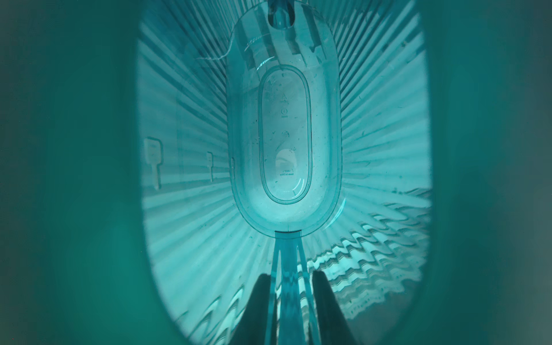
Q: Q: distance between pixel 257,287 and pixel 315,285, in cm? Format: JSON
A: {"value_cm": 2}
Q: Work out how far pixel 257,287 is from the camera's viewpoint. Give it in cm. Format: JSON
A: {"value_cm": 7}
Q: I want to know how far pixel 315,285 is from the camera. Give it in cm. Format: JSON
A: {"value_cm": 7}
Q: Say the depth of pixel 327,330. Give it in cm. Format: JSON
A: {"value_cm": 6}
